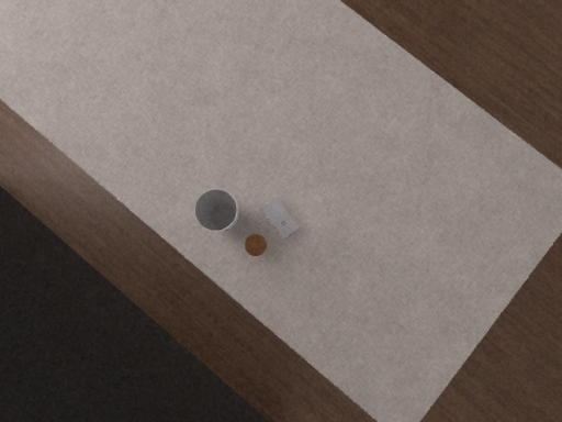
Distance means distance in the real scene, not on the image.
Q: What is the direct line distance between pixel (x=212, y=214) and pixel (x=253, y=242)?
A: 10.0 cm
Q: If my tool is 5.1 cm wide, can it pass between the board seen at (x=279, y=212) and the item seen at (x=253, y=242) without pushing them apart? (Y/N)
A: N
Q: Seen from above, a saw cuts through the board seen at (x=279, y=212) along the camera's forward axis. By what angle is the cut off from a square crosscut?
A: 54 deg
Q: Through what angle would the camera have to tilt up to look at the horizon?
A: 83 deg
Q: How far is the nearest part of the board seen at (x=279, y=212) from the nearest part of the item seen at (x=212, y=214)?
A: 4.3 cm
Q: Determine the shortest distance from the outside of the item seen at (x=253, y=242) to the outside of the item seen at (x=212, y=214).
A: 3.2 cm
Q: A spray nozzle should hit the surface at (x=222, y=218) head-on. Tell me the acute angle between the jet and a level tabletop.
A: 90 deg
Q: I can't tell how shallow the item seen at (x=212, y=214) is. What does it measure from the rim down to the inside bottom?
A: 9.4 cm
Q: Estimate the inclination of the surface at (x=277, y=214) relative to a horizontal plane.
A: 1 deg
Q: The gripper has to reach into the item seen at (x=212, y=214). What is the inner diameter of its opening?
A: 6.7 cm
